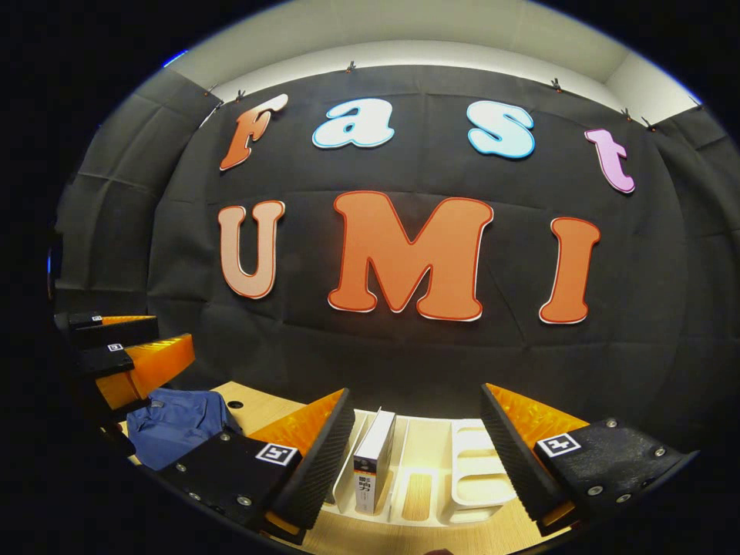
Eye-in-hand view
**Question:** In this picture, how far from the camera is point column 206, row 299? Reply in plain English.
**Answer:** The camera sees point column 206, row 299 at a depth of 28.2 in.

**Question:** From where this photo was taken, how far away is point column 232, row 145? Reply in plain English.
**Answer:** Point column 232, row 145 lies at roughly 25.7 in from the camera.

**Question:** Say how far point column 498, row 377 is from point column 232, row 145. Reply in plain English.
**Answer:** The real-world distance between point column 498, row 377 and point column 232, row 145 is approximately 45.8 in.

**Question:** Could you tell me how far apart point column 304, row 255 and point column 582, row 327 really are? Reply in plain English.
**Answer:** The straight-line distance between point column 304, row 255 and point column 582, row 327 is 29.1 in.

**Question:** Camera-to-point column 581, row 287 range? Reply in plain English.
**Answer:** Point column 581, row 287 appears at a camera distance of 17.1 in.

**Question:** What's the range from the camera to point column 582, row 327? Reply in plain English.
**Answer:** Point column 582, row 327 appears at a camera distance of 17.3 in.

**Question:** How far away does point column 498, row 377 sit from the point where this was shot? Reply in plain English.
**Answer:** Relative to the camera, point column 498, row 377 sits at a depth of 20.1 in.

